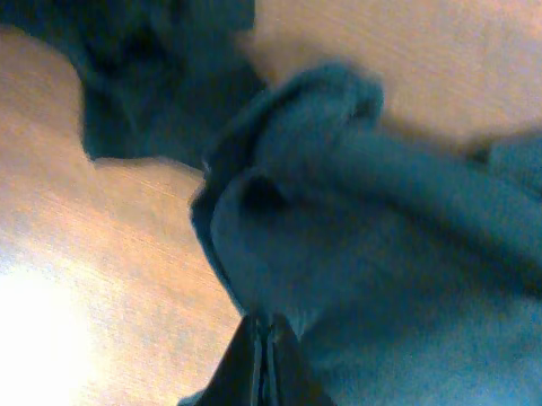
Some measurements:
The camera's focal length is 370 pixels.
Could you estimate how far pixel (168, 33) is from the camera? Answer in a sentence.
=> It's about 28.3 cm away.
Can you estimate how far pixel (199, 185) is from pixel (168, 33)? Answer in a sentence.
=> I get 12.3 cm.
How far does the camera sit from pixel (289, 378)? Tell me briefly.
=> Around 6.3 cm.
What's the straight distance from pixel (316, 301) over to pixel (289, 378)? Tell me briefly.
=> ~24.6 cm
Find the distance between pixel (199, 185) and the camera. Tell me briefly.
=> Roughly 31.9 cm.
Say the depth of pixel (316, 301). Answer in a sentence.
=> I'd say 30.1 cm.
